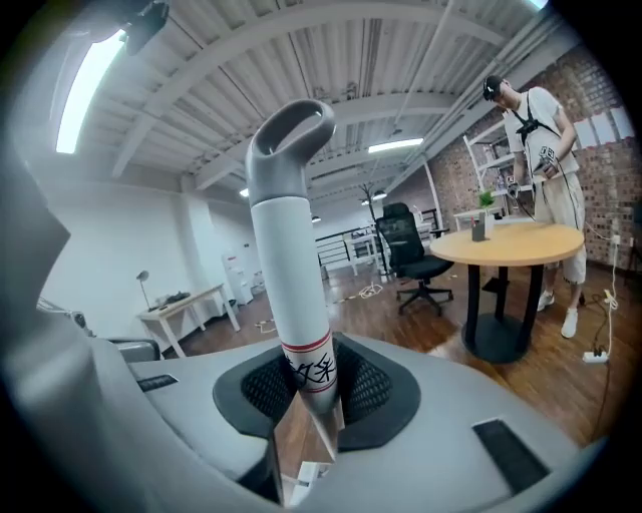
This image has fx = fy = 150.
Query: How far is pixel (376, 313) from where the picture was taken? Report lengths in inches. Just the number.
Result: 73
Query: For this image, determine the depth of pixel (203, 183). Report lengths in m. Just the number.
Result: 2.67
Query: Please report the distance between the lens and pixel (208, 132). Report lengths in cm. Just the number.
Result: 180
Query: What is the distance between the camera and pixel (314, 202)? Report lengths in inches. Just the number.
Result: 245
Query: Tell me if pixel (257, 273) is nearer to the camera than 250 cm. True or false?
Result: false
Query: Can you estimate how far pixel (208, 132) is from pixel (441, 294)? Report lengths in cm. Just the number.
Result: 437
